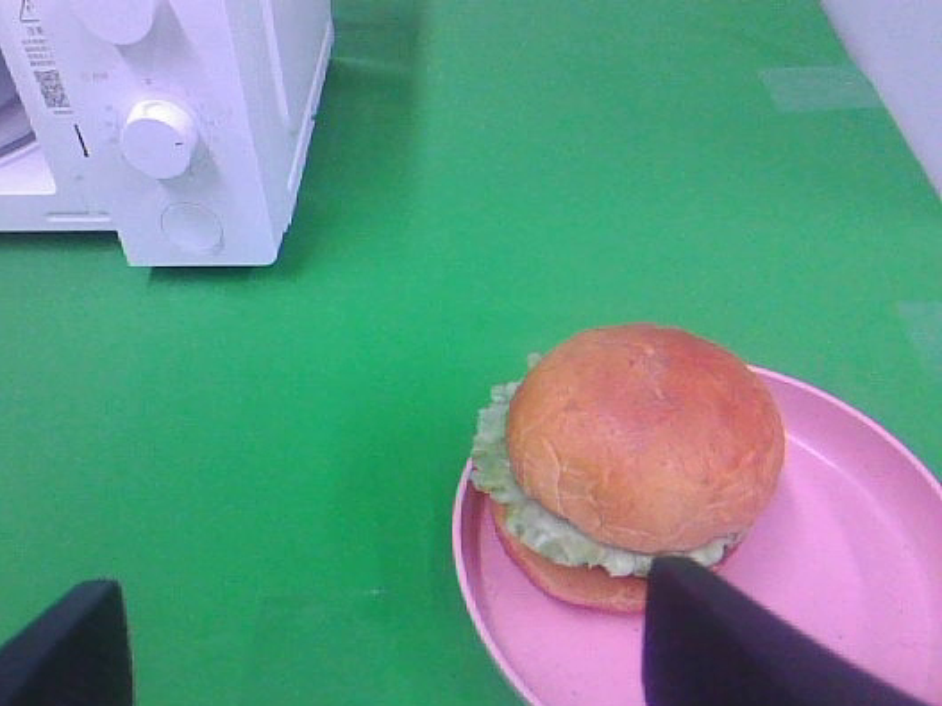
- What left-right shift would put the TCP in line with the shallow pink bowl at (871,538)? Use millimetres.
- Around 223 millimeters right.
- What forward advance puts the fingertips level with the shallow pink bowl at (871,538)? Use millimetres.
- That'd be 239 millimeters.
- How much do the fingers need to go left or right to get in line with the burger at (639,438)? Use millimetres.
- Roughly 102 millimeters right.
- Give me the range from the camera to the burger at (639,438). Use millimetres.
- 328 millimeters or so.
